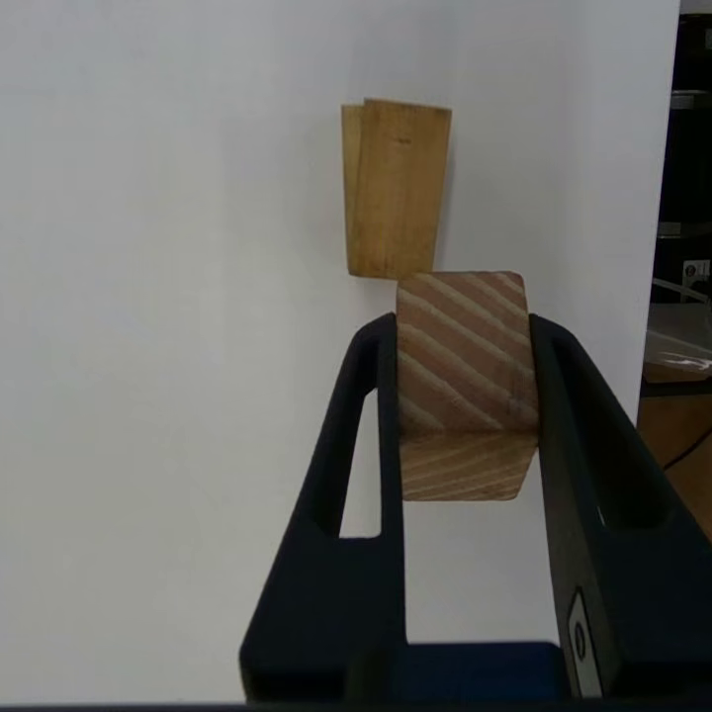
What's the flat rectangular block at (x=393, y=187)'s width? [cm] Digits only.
3.6

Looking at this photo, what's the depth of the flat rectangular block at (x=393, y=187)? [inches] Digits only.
8.9

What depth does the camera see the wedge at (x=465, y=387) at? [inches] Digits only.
4.4

